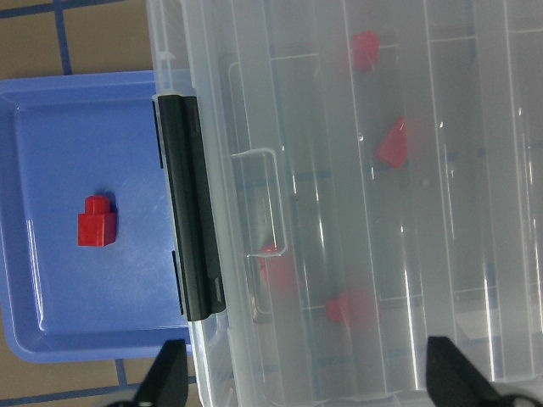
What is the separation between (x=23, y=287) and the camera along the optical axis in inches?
18.41

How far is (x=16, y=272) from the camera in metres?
0.46

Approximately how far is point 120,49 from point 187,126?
0.23m

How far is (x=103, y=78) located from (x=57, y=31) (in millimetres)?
89

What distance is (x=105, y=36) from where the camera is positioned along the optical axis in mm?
455

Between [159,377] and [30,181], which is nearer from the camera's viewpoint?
[159,377]

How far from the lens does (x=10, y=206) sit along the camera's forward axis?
0.46 meters

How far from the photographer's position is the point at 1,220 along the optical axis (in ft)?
1.46

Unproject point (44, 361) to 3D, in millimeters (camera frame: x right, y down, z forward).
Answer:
(-272, 186, 466)

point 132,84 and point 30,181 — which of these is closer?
point 132,84

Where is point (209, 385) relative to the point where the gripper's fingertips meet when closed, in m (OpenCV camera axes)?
(-0.064, 0.087, 0.156)

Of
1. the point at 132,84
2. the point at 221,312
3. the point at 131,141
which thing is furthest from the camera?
the point at 131,141

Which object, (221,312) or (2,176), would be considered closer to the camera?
(221,312)

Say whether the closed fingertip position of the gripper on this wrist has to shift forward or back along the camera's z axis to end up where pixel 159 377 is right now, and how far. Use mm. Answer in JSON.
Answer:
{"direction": "back", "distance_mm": 42}

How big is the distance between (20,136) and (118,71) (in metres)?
0.14

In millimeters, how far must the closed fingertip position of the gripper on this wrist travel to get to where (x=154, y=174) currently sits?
358

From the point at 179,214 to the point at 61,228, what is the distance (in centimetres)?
25.8

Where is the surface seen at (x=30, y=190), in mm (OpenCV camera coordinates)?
(-291, -18, 470)

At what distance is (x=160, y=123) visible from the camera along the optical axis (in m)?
0.30

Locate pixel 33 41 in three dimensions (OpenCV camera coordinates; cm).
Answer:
(-27.9, -19.0, 45.5)

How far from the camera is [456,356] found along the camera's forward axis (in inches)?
5.01

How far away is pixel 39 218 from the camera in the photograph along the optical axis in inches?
18.64

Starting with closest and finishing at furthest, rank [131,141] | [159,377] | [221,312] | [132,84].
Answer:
[159,377] → [221,312] → [132,84] → [131,141]

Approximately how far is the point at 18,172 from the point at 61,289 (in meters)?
0.15

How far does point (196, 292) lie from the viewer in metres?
0.30

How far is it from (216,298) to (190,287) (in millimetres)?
24

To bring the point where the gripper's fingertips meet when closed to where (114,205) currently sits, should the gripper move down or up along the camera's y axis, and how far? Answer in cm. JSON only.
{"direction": "up", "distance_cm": 5.7}
